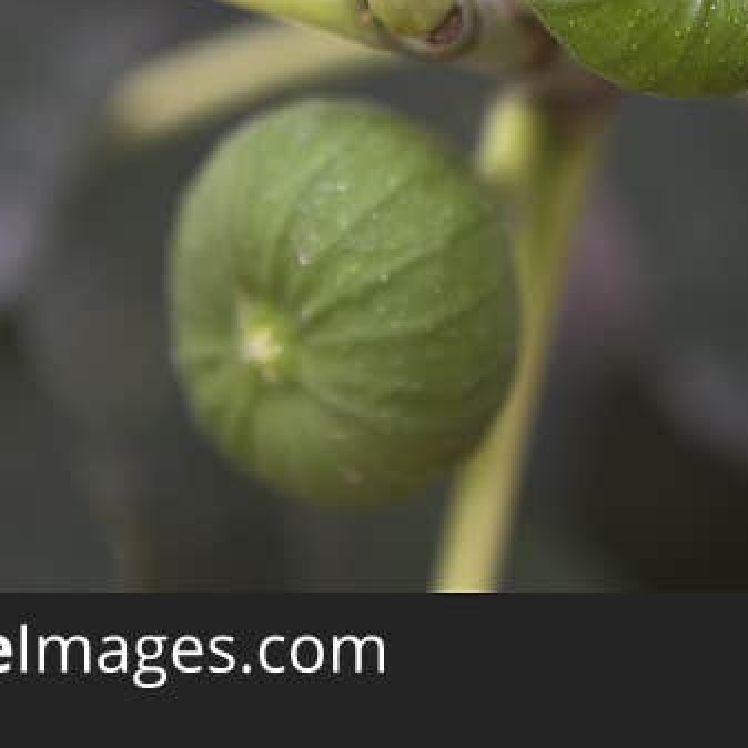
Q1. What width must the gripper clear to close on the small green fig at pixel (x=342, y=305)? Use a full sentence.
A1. For the small green fig at pixel (x=342, y=305), the width is 2.9 centimetres.

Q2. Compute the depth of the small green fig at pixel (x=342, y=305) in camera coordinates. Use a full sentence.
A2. The small green fig at pixel (x=342, y=305) sits 23.0 centimetres from the camera.

